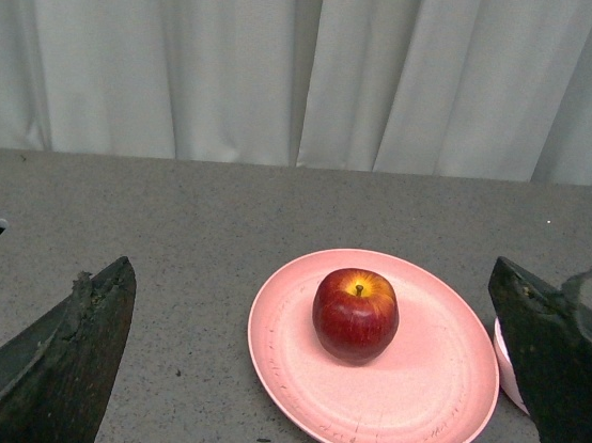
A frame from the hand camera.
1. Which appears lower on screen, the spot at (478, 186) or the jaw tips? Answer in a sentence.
The jaw tips are lower in the picture.
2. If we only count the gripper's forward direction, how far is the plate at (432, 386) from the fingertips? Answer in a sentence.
That'd be 0.162 m.
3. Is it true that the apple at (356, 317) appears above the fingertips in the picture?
No.
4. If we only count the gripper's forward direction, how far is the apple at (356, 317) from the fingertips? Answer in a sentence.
That'd be 0.176 m.
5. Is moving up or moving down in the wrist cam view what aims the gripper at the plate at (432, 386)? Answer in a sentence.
Move down in the image.
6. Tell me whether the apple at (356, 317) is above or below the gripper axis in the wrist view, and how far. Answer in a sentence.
Jog 0.200 m down.
